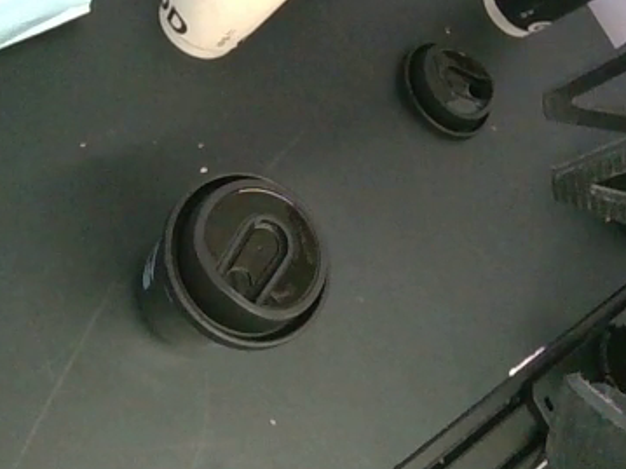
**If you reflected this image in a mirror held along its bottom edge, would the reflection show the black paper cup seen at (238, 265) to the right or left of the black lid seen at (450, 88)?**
left

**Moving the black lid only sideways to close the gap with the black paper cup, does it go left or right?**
left

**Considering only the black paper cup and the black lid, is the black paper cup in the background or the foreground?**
the foreground

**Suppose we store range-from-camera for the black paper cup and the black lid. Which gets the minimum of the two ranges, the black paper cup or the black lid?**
the black paper cup

